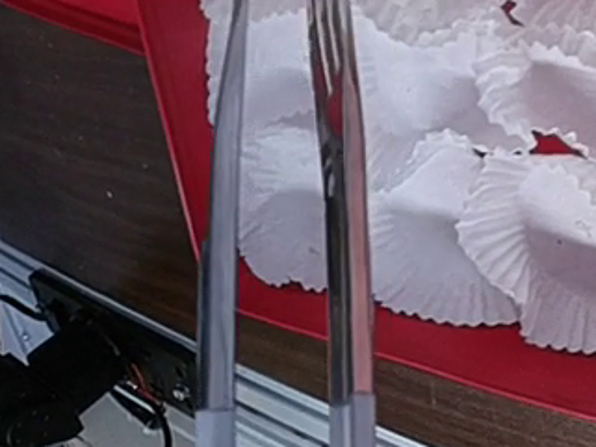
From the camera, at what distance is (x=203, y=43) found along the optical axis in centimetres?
23.8

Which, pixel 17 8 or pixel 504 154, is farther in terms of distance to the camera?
pixel 17 8

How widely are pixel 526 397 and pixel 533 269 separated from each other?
5.1cm

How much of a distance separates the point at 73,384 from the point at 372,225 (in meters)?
0.300

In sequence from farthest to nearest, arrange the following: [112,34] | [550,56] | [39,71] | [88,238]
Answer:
[88,238] → [39,71] → [112,34] → [550,56]

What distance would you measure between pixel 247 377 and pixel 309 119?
0.725 ft

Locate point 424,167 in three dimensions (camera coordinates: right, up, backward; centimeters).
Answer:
(4.5, 2.0, -22.0)

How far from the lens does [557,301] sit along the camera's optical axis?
21.7 centimetres

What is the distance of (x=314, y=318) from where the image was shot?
0.248 metres

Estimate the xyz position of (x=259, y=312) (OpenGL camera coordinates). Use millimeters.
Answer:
(-16, -36, -257)

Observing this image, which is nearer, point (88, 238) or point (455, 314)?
point (455, 314)

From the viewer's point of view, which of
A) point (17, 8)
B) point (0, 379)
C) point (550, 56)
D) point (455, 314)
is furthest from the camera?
point (0, 379)

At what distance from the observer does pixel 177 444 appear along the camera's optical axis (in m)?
0.528

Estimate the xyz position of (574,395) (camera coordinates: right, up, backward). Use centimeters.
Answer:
(9.1, -5.7, -18.8)

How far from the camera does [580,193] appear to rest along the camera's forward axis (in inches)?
7.78

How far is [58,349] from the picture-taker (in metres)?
0.451

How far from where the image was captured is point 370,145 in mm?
228

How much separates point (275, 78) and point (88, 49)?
151 mm

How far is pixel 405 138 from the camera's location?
0.217 m

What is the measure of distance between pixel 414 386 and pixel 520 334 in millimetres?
110

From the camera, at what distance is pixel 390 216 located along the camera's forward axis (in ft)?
0.787

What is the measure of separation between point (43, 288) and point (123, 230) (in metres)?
0.168

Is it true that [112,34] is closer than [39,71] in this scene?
Yes
